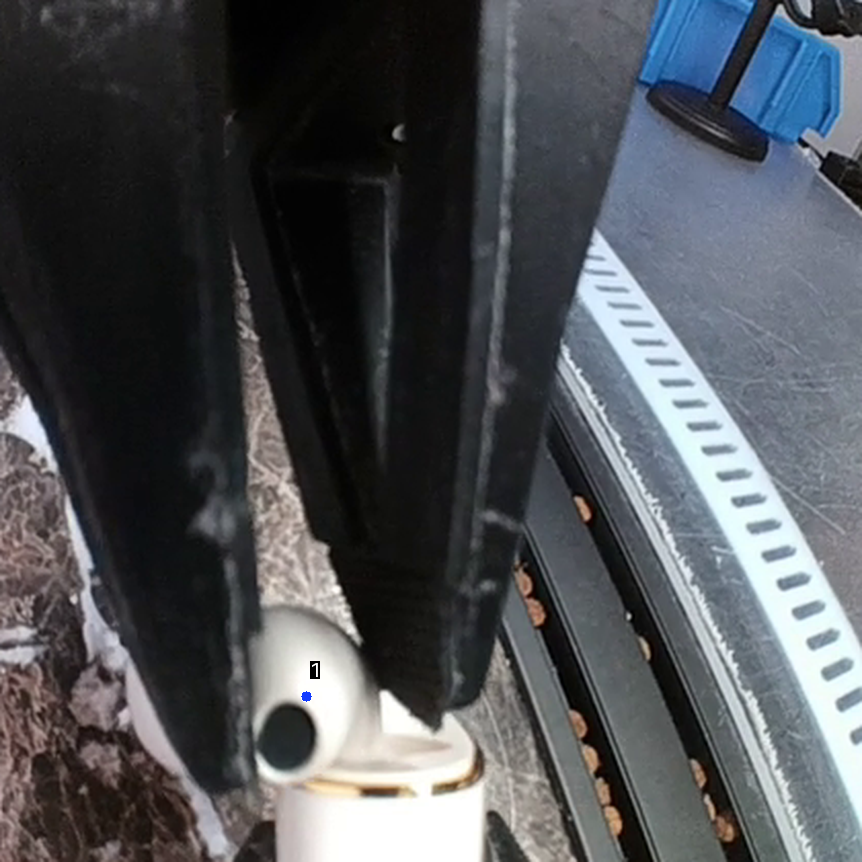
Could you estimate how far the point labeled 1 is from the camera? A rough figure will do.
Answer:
6 cm
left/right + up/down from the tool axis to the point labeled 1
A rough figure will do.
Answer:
left by 1 cm, then up by 5 cm
